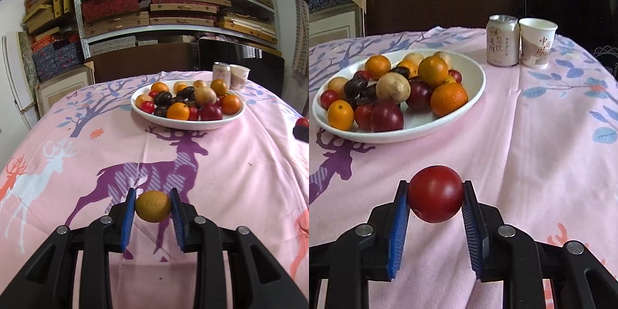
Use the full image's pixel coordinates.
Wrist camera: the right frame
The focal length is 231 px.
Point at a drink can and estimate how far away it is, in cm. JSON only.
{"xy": [502, 41], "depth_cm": 38.3}
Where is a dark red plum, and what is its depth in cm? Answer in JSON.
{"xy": [435, 199], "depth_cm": 10.6}
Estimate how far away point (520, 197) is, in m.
0.192
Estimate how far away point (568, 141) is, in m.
0.232
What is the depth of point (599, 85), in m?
0.307
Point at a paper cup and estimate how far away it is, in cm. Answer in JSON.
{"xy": [538, 43], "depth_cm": 35.9}
